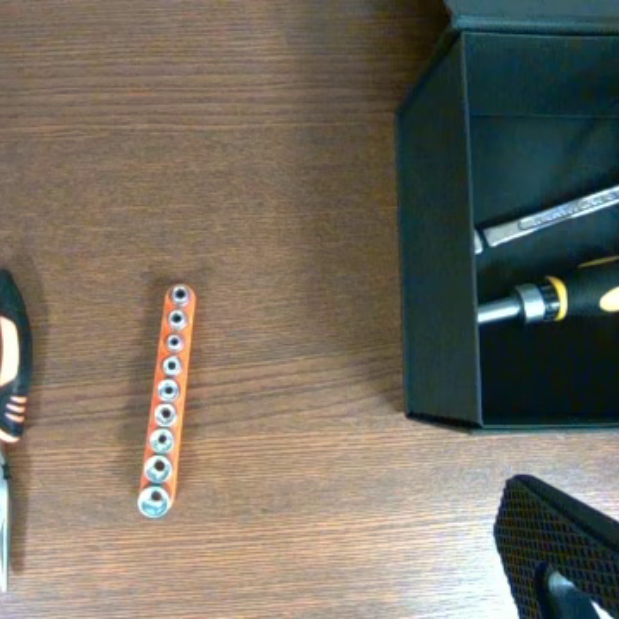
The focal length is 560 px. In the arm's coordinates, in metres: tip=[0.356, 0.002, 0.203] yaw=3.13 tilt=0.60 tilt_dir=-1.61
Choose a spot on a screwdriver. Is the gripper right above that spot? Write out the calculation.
Screwdriver: pixel (582, 293)
Spot straight below the gripper: (228, 427)
Offset right in the image ≈ 0.186 m
Offset up in the image ≈ 0.072 m
Image right, in the arm's axes = (cos(yaw), sin(yaw)) = (cos(3.13), sin(3.13)) = (-1.000, 0.012)
Image up, in the arm's axes = (-sin(yaw), cos(yaw)) = (-0.012, -1.000)
Move = offset right × image right + offset up × image up = 0.186 × (-1.000, 0.012) + 0.072 × (-0.012, -1.000) = (-0.187, -0.070) m
Goal = tip + move = (0.356, 0.002) + (-0.187, -0.070) = (0.169, -0.068) m
Length of the move = √((-0.187)² + (-0.070)²) = 0.200 m
Lined up (within 0.02 m)? 0.200 ≥ 0.02, so no
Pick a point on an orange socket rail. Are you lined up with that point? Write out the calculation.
Orange socket rail: pixel (167, 401)
Spot straight below the gripper: (228, 427)
Offset right in the image ≈ -0.031 m
Offset up in the image ≈ 0.015 m
Image right, in the arm's axes = (cos(yaw), sin(yaw)) = (cos(3.13), sin(3.13)) = (-1.000, 0.012)
Image up, in the arm's axes = (-sin(yaw), cos(yaw)) = (-0.012, -1.000)
Move = offset right × image right + offset up × image up = -0.031 × (-1.000, 0.012) + 0.015 × (-0.012, -1.000) = (0.031, -0.015) m
Goal = tip + move = (0.356, 0.002) + (0.031, -0.015) = (0.387, -0.013) m
Length of the move = √(0.031² + (-0.015)²) = 0.034 m
Lined up (within 0.02 m)? 0.034 ≥ 0.02, so no
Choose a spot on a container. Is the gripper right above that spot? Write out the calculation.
Container: pixel (437, 258)
Spot straight below the gripper: (228, 427)
Offset right in the image ≈ 0.101 m
Offset up in the image ≈ 0.085 m
Image right, in the arm's axes = (cos(yaw), sin(yaw)) = (cos(3.13), sin(3.13)) = (-1.000, 0.012)
Image up, in the arm's axes = (-sin(yaw), cos(yaw)) = (-0.012, -1.000)
Move = offset right × image right + offset up × image up = 0.101 × (-1.000, 0.012) + 0.085 × (-0.012, -1.000) = (-0.102, -0.084) m
Goal = tip + move = (0.356, 0.002) + (-0.102, -0.084) = (0.254, -0.082) m
Length of the move = √((-0.102)² + (-0.084)²) = 0.132 m
Lined up (within 0.02 m)? 0.132 ≥ 0.02, so no
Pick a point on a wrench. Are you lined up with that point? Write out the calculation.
Wrench: pixel (585, 205)
Spot straight below the gripper: (228, 427)
Offset right in the image ≈ 0.205 m
Offset up in the image ≈ 0.127 m
Image right, in the arm's axes = (cos(yaw), sin(yaw)) = (cos(3.13), sin(3.13)) = (-1.000, 0.012)
Image up, in the arm's axes = (-sin(yaw), cos(yaw)) = (-0.012, -1.000)
Move = offset right × image right + offset up × image up = 0.205 × (-1.000, 0.012) + 0.127 × (-0.012, -1.000) = (-0.207, -0.125) m
Goal = tip + move = (0.356, 0.002) + (-0.207, -0.125) = (0.149, -0.123) m
Length of the move = √((-0.207)² + (-0.125)²) = 0.242 m
Lined up (within 0.02 m)? 0.242 ≥ 0.02, so no
